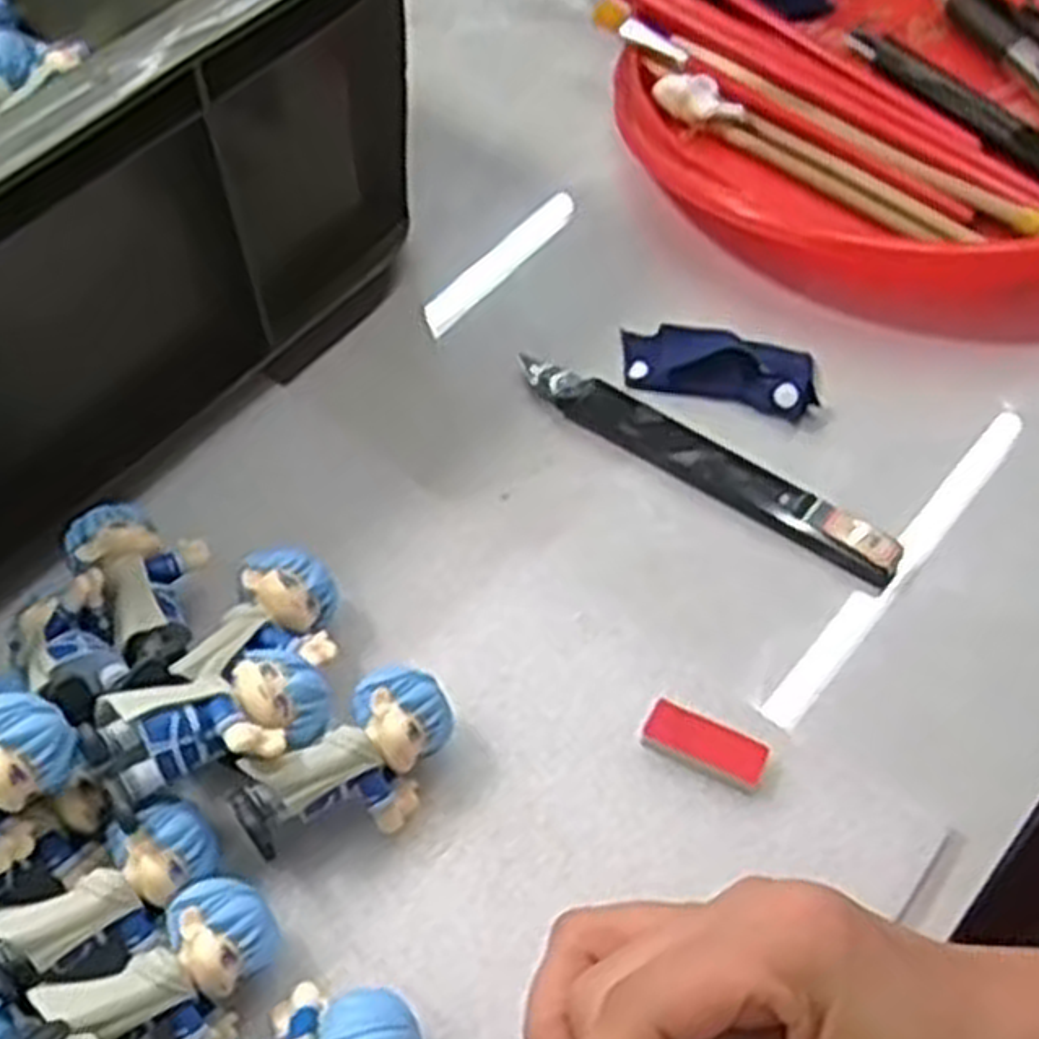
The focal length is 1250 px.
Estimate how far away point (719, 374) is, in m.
0.416
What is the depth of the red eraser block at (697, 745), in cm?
35.1
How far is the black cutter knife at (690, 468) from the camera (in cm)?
40.4
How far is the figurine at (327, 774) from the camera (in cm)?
33.5
